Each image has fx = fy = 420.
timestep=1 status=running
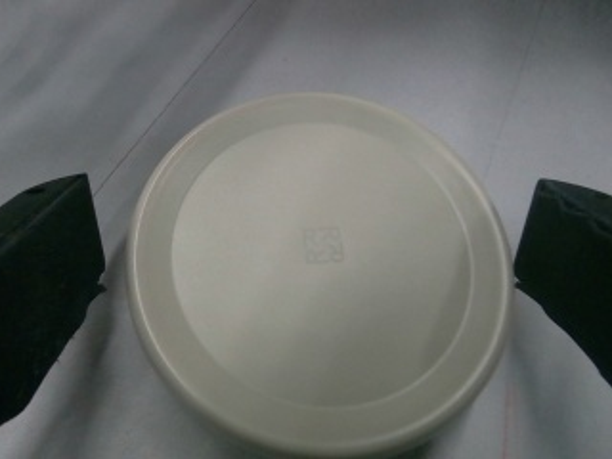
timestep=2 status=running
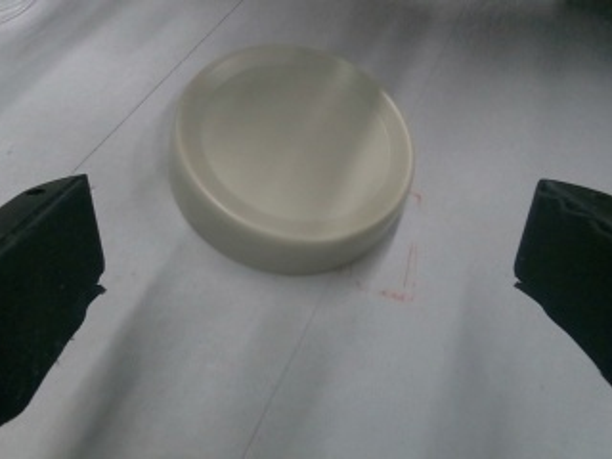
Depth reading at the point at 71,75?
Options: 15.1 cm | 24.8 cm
15.1 cm

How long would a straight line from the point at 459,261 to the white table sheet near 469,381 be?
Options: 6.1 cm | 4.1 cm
4.1 cm

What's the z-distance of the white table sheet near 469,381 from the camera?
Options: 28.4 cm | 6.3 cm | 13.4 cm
13.4 cm

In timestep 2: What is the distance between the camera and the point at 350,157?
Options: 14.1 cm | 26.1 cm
14.1 cm

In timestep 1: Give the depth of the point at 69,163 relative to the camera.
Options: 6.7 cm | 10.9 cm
10.9 cm

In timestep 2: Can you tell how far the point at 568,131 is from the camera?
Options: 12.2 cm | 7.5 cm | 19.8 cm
19.8 cm

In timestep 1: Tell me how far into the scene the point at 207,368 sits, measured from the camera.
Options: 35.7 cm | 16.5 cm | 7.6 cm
7.6 cm

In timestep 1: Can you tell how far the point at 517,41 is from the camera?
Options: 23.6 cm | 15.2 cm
15.2 cm

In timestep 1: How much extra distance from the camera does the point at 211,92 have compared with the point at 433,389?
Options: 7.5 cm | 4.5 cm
4.5 cm

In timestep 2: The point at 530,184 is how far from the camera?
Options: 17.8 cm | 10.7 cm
17.8 cm

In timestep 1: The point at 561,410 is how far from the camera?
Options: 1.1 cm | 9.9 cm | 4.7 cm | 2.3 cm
9.9 cm

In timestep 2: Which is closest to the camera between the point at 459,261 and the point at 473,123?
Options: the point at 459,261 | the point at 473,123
the point at 459,261

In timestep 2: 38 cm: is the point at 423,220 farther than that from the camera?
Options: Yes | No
No

